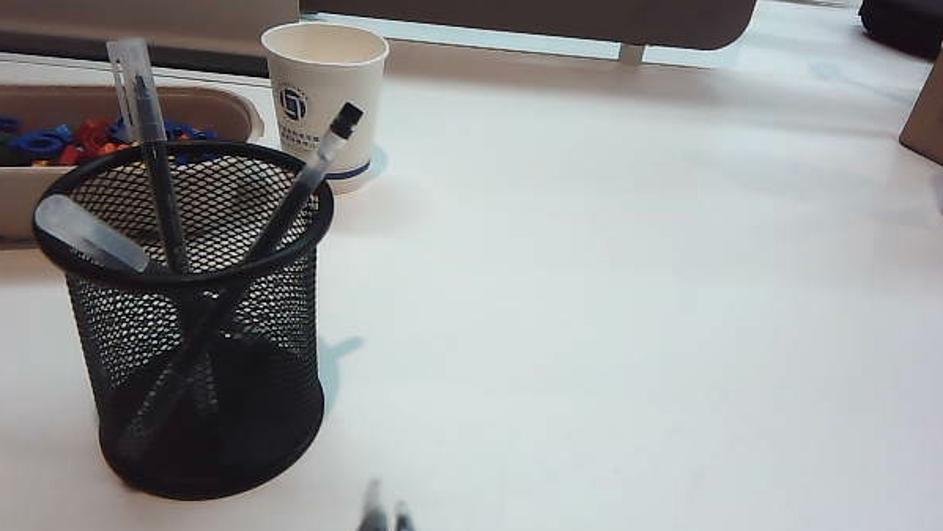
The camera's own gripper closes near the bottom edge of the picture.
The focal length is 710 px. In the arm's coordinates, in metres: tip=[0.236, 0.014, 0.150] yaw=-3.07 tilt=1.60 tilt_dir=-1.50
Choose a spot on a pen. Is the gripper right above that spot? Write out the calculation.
Pen: pixel (296, 199)
Spot straight below the gripper: below the image
Offset right in the image ≈ -0.045 m
Offset up in the image ≈ 0.151 m
Image right, in the arm's axes = (cos(yaw), sin(yaw)) = (cos(-3.07), sin(-3.07)) = (-0.997, -0.072)
Image up, in the arm's axes = (-sin(yaw), cos(yaw)) = (0.072, -0.997)
Move = offset right × image right + offset up × image up = -0.045 × (-0.997, -0.072) + 0.151 × (0.072, -0.997) = (0.056, -0.147) m
Goal = tip + move = (0.236, 0.014) + (0.056, -0.147) = (0.292, -0.133) m
Distance to move = √(0.056² + (-0.147)²) = 0.157 m
Lined up (within 0.02 m)? 0.157 ≥ 0.02, so no
